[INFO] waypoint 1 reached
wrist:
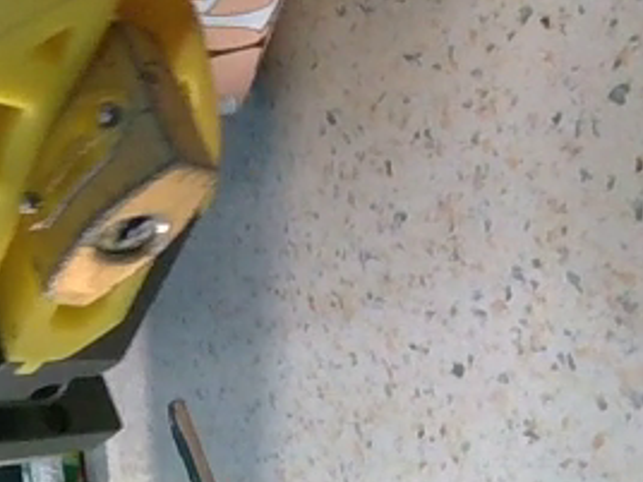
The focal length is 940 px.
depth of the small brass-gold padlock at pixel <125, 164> 115 millimetres
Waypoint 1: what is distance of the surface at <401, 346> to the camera 218 millimetres
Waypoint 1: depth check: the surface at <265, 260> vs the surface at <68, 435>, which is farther the surface at <265, 260>
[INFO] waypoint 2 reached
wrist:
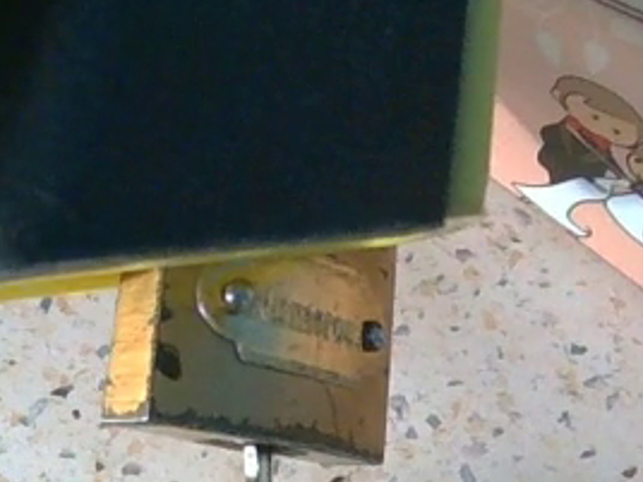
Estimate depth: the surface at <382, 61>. 63 millimetres
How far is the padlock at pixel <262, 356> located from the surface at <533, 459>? 78 millimetres
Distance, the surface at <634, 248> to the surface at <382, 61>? 97 millimetres
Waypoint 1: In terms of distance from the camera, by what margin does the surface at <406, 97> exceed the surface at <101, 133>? 88 millimetres
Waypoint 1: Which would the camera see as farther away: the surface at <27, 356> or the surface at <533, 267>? the surface at <533, 267>
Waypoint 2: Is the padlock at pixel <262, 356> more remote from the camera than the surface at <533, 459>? no
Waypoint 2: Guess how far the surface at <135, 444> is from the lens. 145 millimetres
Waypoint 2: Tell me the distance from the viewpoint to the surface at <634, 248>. 148 millimetres
